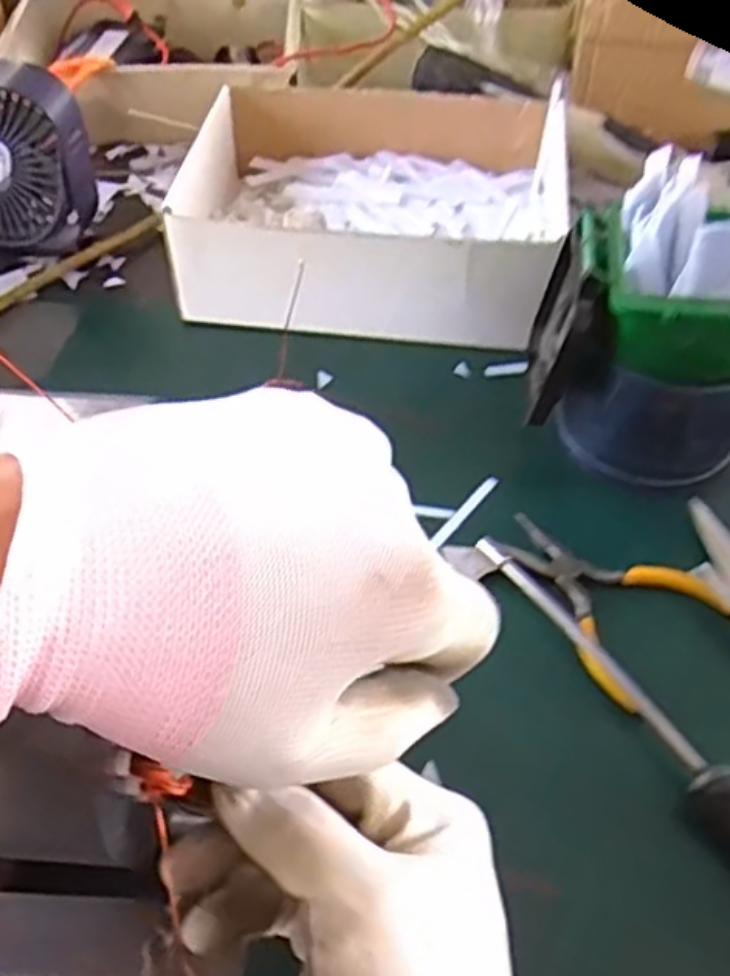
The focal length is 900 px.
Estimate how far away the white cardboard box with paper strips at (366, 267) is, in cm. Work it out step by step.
Edges: (166, 200), (569, 228)
True size across the line of sight ≈ 27.1 cm
Size in the image = sqrt((569 - 166)^2 + (228 - 200)^2) = 404 px
Distance from the camera = focal length * true size / size in the image = 900 * 27.1 / 404 = 60.4 cm
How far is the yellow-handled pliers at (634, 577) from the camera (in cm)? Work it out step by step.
Edges: (515, 515), (729, 619)
True size across the line of sight ≈ 12.0 cm
Size in the image = sqrt((729 - 515)^2 + (619 - 515)^2) = 238 px
Distance from the camera = focal length * true size / size in the image = 900 * 12.0 / 238 = 45.4 cm
